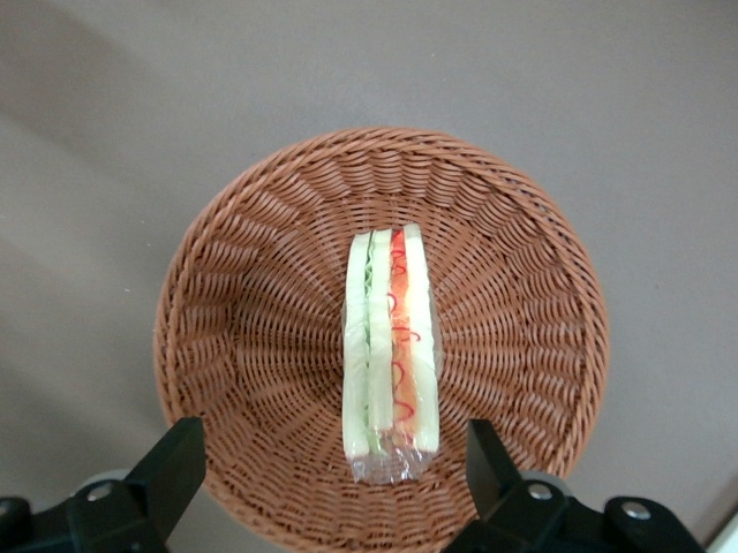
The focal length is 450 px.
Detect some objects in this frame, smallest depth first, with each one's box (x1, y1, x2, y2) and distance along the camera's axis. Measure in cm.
wrapped sandwich: [342, 224, 440, 484]; 24.1 cm
brown wicker basket: [155, 128, 609, 552]; 32.9 cm

